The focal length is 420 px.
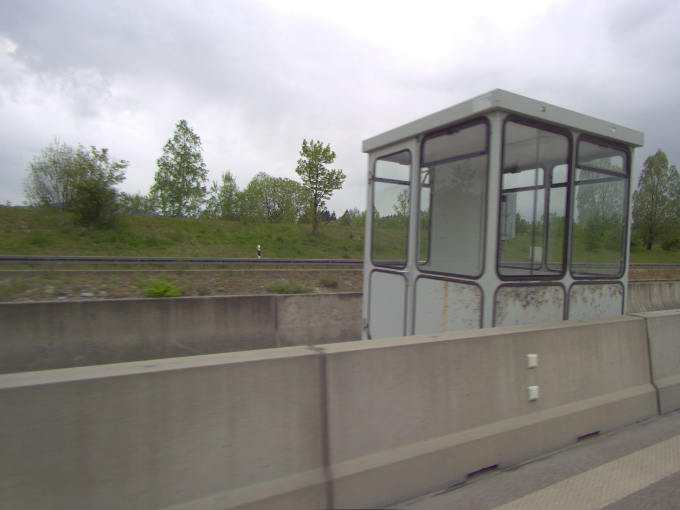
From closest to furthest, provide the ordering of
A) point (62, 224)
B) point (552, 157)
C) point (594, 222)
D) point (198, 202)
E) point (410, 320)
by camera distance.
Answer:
point (410, 320) < point (552, 157) < point (62, 224) < point (198, 202) < point (594, 222)

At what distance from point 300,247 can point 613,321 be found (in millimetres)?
24421

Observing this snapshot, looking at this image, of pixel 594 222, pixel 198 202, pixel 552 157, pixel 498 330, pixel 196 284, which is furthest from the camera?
pixel 594 222

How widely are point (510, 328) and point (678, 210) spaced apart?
72959 mm

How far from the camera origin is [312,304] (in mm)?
6466

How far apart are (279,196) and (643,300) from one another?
112 ft

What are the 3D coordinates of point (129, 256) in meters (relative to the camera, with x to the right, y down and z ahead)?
(-10.16, 0.09, 20.98)

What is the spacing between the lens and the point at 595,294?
4352 millimetres

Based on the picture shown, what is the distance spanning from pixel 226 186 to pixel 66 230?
12.7 meters

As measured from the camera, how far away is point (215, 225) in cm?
2941

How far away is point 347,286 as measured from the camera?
753 cm

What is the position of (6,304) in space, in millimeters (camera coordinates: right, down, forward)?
(-3674, 530, 4864)

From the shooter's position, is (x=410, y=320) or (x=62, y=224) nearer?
(x=410, y=320)

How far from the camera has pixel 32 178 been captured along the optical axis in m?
27.0

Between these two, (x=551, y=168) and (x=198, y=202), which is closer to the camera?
(x=551, y=168)

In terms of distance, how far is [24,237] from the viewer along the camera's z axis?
71.6 feet

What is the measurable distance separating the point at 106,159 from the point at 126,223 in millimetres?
3730

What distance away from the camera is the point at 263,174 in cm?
4501

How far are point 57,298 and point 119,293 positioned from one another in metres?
0.66

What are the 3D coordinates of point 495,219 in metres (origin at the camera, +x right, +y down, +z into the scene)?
(1.36, -0.29, 3.59)

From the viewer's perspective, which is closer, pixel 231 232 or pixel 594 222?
pixel 231 232

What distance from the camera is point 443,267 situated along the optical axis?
614 centimetres

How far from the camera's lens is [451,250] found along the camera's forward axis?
20.3 feet
